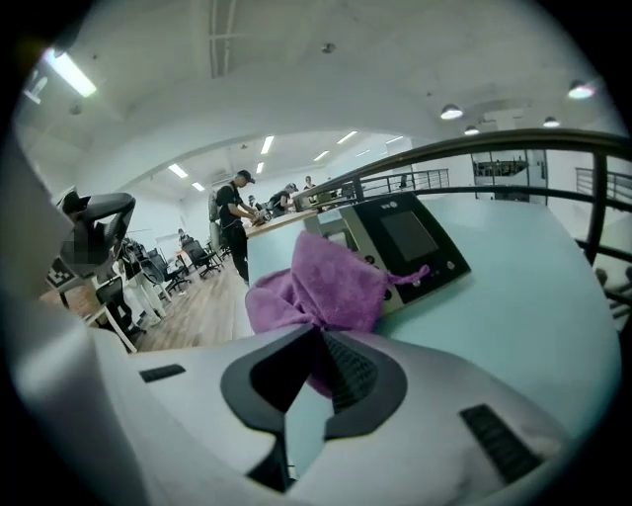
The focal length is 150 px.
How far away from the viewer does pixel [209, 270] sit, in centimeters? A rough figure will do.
349cm.
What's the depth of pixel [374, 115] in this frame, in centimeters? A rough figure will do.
266cm.
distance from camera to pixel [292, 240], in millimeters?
553mm.
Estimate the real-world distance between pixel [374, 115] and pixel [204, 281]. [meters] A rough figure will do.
5.53m.
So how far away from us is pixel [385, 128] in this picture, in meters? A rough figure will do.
2.99m.
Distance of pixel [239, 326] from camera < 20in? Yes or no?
No.
